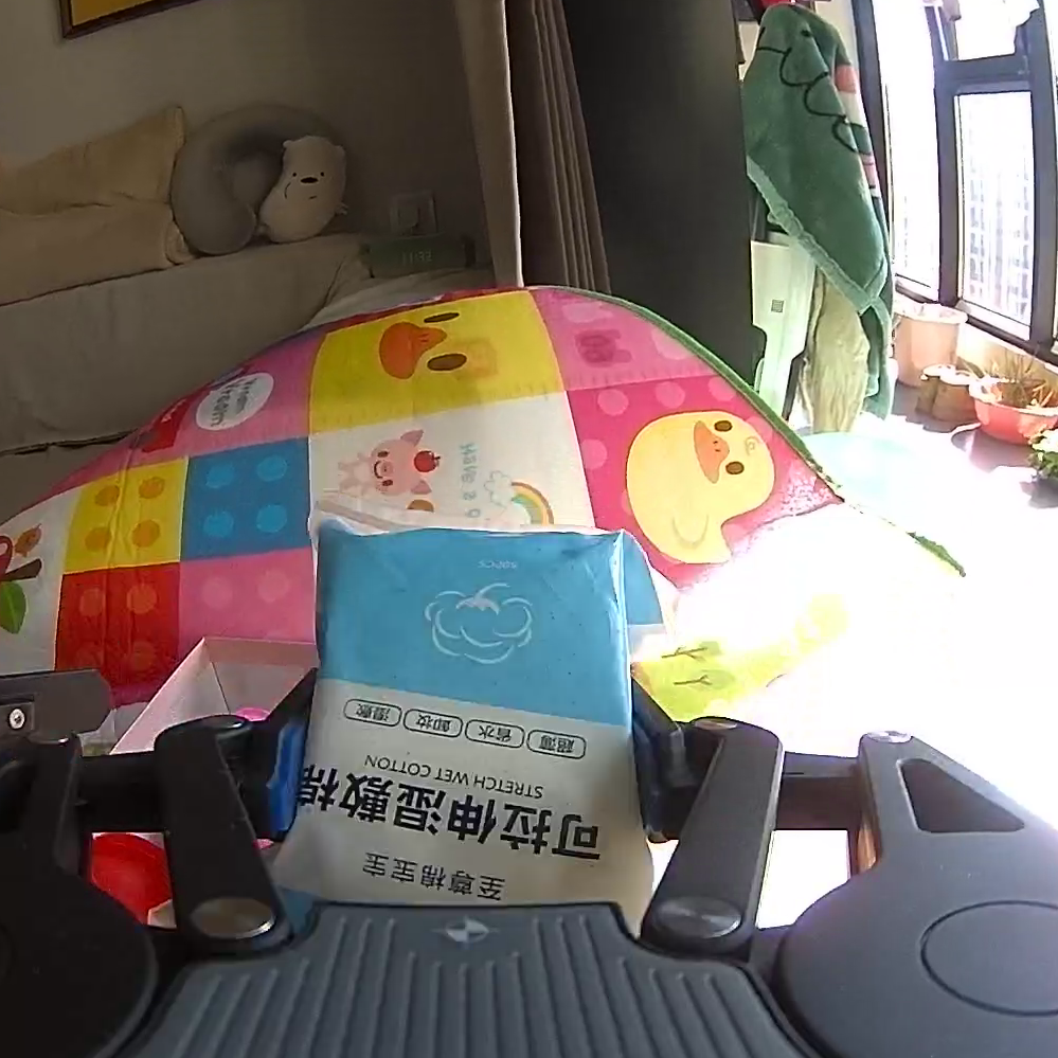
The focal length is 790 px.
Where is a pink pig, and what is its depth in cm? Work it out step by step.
Position in the image: (394, 466)
Opposite edges: (343, 462), (438, 462)
Apparent size = 438 - 343 = 95 px
True size: about 7.2 cm
Distance = focal length * true size / apparent size = 790 * 7.2 / 95 = 59.9 cm
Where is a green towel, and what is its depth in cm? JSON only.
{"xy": [806, 131], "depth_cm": 124.4}
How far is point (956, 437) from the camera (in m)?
2.081
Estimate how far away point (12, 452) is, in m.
1.286
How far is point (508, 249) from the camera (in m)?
0.862
